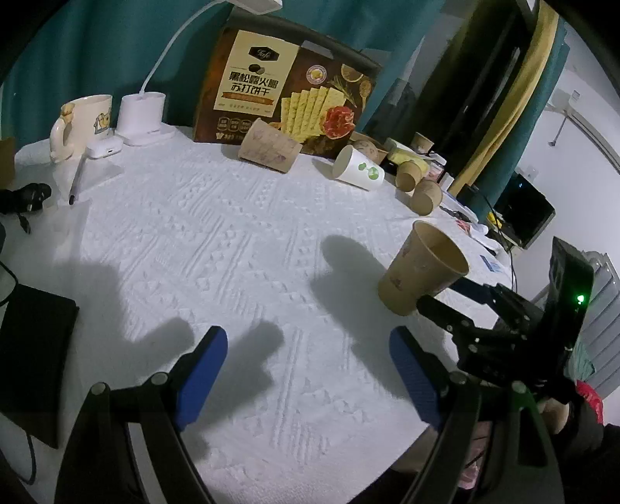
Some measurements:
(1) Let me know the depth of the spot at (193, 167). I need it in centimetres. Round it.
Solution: I'd estimate 28 cm.
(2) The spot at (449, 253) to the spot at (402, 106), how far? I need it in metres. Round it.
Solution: I get 1.34 m.
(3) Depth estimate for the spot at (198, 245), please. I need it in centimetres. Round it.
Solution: About 20 cm.
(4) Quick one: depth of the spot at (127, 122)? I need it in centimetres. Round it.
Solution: 25 cm from the camera.
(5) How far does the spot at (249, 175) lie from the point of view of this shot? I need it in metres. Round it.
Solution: 0.32 m, roughly.
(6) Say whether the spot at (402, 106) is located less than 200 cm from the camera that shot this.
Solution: Yep.
